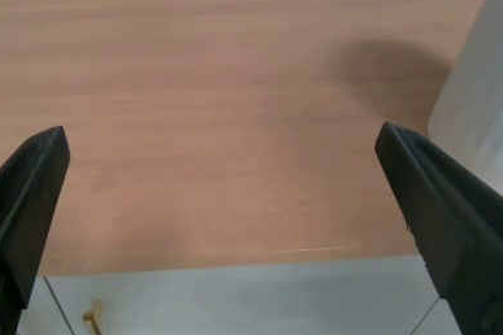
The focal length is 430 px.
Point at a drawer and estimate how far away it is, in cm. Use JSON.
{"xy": [326, 316], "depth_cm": 45.9}
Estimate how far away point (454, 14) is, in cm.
66.7
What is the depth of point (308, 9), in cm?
68.2
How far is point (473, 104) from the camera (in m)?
0.38
